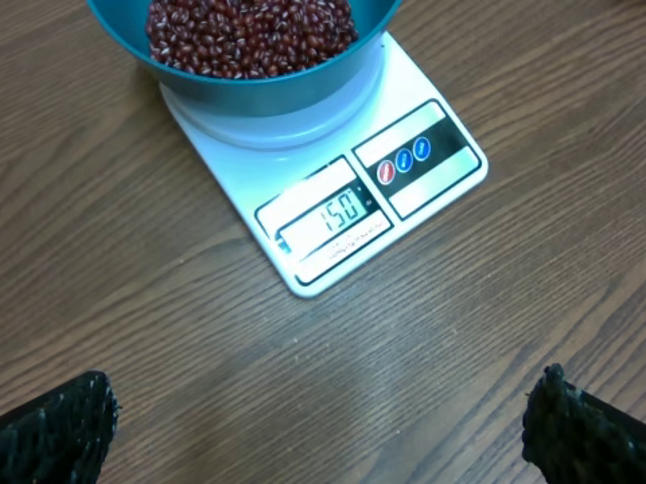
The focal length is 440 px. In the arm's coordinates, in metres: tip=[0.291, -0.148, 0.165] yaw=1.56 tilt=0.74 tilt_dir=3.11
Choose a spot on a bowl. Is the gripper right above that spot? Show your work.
Bowl: pixel (275, 96)
Where the gripper would land: (321, 379)
Offset right in the image ~ -0.025 m
Offset up in the image ~ 0.135 m
Image right, in the arm's axes = (cos(yaw), sin(yaw)) = (cos(1.56), sin(1.56)) = (0.011, 1.000)
Image up, in the arm's axes = (-sin(yaw), cos(yaw)) = (-1.000, 0.011)
Move = offset right * image right + offset up * image up = -0.025 * (0.011, 1.000) + 0.135 * (-1.000, 0.011) = (-0.135, -0.024) m
Target = tip + move = (0.291, -0.148) + (-0.135, -0.024) = (0.156, -0.172) m
Distance to move = sqrt((-0.135)**2 + (-0.024)**2) = 0.137 m
Lined up (within 0.02 m)? 0.137 >= 0.02, so no
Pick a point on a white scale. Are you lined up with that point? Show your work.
White scale: pixel (337, 172)
Where the gripper would land: (321, 379)
Offset right in the image ~ 0.008 m
Offset up in the image ~ 0.123 m
Image right, in the arm's axes = (cos(yaw), sin(yaw)) = (cos(1.56), sin(1.56)) = (0.011, 1.000)
Image up, in the arm's axes = (-sin(yaw), cos(yaw)) = (-1.000, 0.011)
Move = offset right * image right + offset up * image up = 0.008 * (0.011, 1.000) + 0.123 * (-1.000, 0.011) = (-0.123, 0.009) m
Target = tip + move = (0.291, -0.148) + (-0.123, 0.009) = (0.168, -0.139) m
Distance to move = sqrt((-0.123)**2 + 0.009**2) = 0.123 m
Lined up (within 0.02 m)? 0.123 >= 0.02, so no
